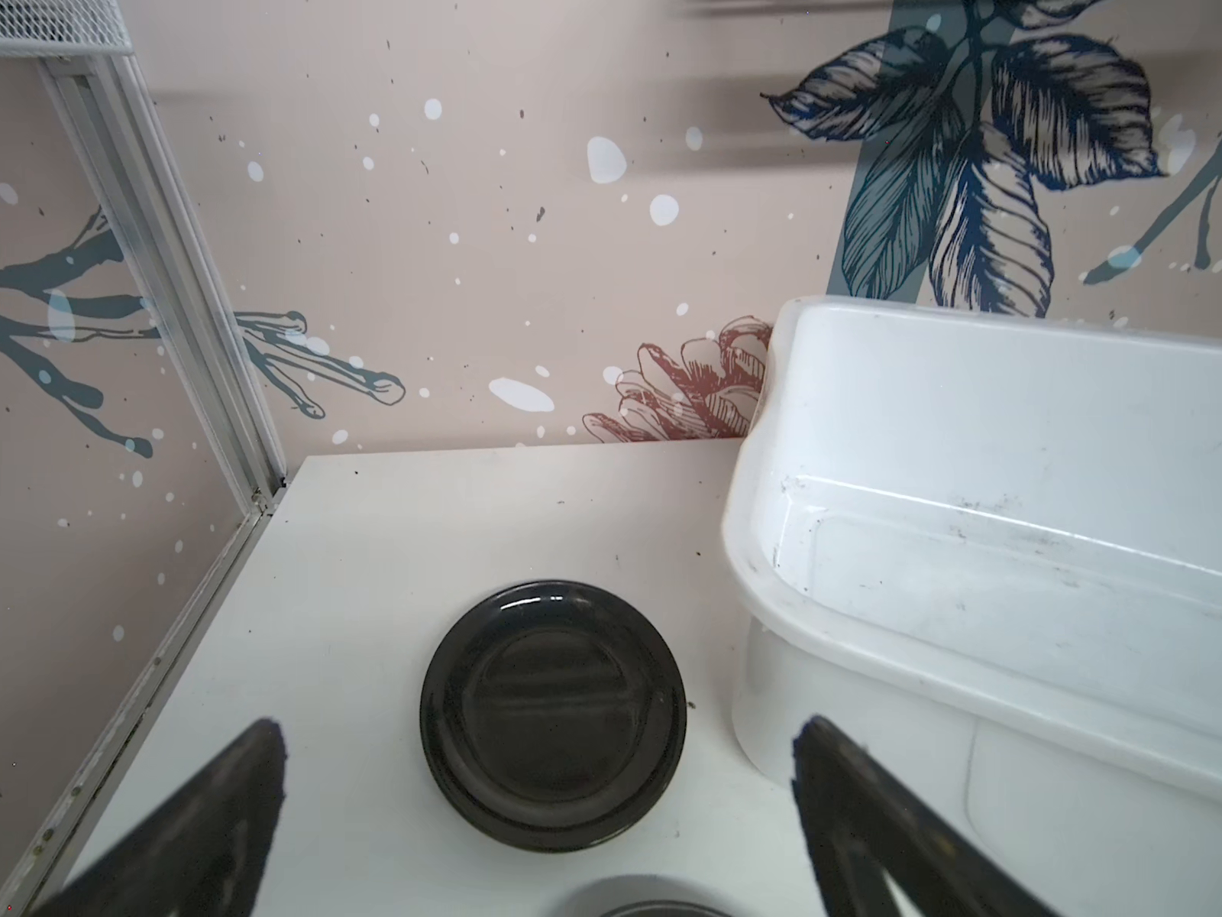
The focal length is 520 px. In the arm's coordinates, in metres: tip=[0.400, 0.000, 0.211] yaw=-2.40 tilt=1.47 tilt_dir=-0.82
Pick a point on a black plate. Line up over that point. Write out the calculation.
Black plate: at (552, 717)
Spot straight below the gripper: below the picture
Error right in the picture ~ 0.003 m
Error up in the picture ~ 0.120 m
Picture right, in the arm's axes = (cos(yaw), sin(yaw)) = (cos(-2.40), sin(-2.40)) = (-0.737, -0.675)
Picture up, in the arm's axes = (-sin(yaw), cos(yaw)) = (0.675, -0.737)
Move = error right * picture right + error up * picture up = 0.003 * (-0.737, -0.675) + 0.120 * (0.675, -0.737) = (0.079, -0.090) m
Target = tip + move = (0.400, 0.000) + (0.079, -0.090) = (0.479, -0.090) m
Length of the move = sqrt(0.079**2 + (-0.090)**2) = 0.120 m
Lined up before moving (within 0.02 m)? 0.120 >= 0.02, so no
